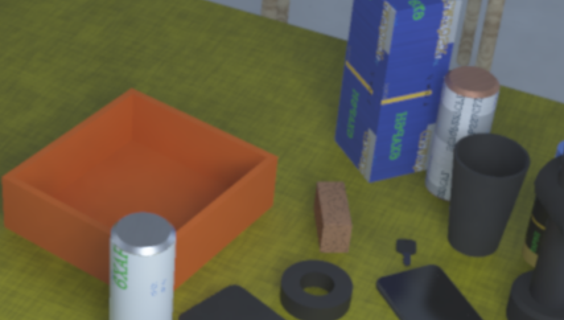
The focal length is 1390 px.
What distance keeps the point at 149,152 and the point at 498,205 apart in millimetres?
364

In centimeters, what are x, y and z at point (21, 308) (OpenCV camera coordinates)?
(-23.3, 13.3, 123.5)

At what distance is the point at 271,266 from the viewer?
1.310 meters

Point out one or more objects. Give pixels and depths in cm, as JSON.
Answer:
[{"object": "box", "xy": [332, 217], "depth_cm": 132.0}, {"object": "can", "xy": [141, 288], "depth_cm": 113.2}]

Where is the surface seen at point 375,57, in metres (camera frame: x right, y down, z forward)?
(0.091, -0.099, 1.358)

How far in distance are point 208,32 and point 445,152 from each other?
38.2 cm

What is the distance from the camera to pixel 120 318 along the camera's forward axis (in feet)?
3.801

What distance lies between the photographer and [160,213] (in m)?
1.353

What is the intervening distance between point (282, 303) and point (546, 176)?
0.262 metres

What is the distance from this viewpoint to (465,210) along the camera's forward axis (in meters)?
1.313

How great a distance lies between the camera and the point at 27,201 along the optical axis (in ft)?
4.204

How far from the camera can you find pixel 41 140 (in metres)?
1.436

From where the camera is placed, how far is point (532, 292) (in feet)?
4.105

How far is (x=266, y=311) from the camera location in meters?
1.248
